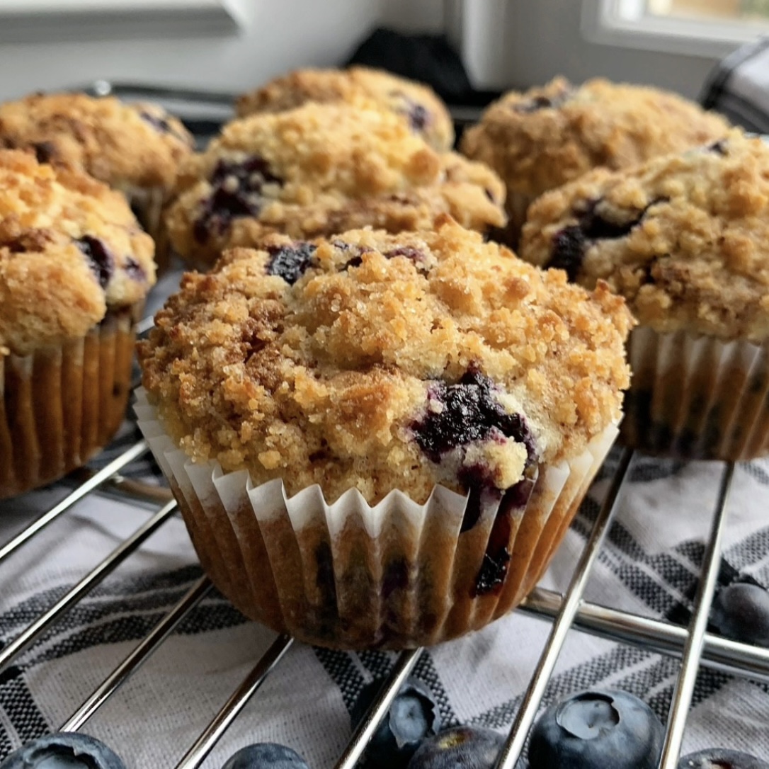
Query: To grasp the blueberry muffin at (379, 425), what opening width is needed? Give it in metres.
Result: 0.069 metres.
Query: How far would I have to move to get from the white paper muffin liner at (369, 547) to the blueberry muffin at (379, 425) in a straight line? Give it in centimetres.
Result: 1.9 centimetres.
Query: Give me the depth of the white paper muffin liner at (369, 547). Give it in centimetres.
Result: 19.7 centimetres.
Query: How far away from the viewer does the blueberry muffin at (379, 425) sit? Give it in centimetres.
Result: 19.0 centimetres.
